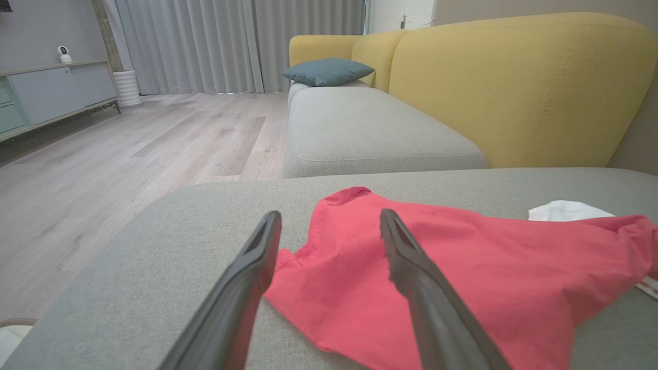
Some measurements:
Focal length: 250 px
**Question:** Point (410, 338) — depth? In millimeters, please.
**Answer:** Roughly 173 millimeters.

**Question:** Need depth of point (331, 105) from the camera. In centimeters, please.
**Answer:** Around 102.0 centimeters.

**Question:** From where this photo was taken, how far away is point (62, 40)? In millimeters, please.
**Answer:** It's about 2137 millimeters away.

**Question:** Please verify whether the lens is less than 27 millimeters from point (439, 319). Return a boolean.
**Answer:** False

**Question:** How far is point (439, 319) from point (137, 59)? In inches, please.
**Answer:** Roughly 174.1 inches in a straight line.

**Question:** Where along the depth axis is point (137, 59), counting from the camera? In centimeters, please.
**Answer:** About 317.9 centimeters from the camera.

